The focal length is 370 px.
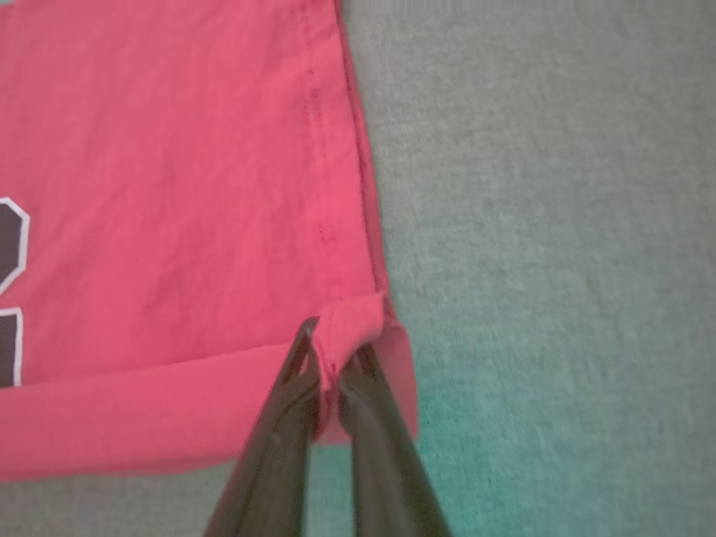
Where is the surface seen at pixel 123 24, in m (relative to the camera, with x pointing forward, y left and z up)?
(0.173, 0.113, 0.117)

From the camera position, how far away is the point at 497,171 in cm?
14.1

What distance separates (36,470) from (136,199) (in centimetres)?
11.1

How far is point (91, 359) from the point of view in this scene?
5.04 inches

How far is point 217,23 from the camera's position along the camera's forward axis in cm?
16.9

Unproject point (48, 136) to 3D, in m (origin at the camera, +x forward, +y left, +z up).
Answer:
(0.159, 0.142, 0.061)

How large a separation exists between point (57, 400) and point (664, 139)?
243mm

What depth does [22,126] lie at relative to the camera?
0.531 ft

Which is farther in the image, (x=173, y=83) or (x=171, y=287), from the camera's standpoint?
(x=173, y=83)

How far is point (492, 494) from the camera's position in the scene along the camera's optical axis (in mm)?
116

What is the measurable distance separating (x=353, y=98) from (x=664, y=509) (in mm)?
178

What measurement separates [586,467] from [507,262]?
2.77 inches

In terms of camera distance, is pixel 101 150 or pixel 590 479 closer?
pixel 590 479

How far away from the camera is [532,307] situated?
0.129m

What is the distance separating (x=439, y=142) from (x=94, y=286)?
14.5 centimetres

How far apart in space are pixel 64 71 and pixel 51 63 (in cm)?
1.2

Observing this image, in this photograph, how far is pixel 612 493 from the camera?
0.115 meters

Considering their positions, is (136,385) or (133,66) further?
(133,66)

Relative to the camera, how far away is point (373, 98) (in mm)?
152

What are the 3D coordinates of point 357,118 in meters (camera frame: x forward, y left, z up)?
(0.149, 0.000, 0.058)

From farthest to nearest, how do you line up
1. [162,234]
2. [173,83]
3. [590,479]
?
[173,83]
[162,234]
[590,479]

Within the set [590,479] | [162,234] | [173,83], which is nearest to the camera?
[590,479]

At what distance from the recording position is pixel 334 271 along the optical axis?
0.129m
